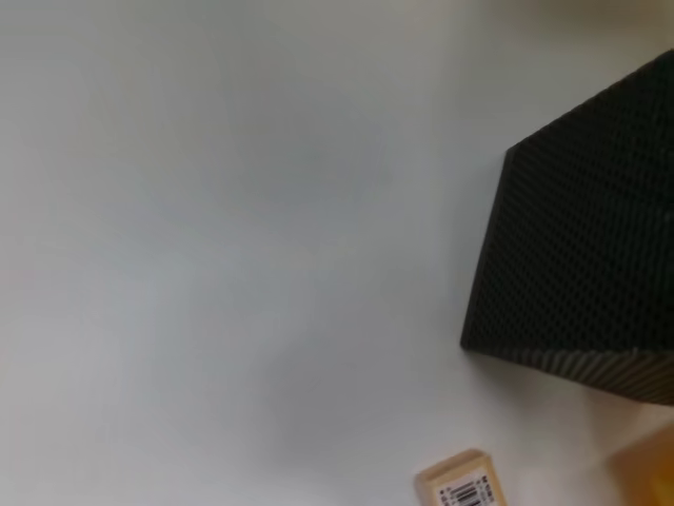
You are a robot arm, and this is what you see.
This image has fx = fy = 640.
Query: As seen in the photo, which lies farther from the camera: the point at (x=652, y=152) or the point at (x=84, y=200)?
Result: The point at (x=84, y=200)
Query: As seen in the photo, which lies farther from the camera: the point at (x=441, y=88) or the point at (x=101, y=345)?
Result: The point at (x=441, y=88)
Query: As seen in the photo, which lies farther from the camera: the point at (x=469, y=253) or the point at (x=124, y=334)?
Result: The point at (x=469, y=253)
Query: How far is the point at (x=170, y=268) from where the picture was taken?
Result: 19.2 cm
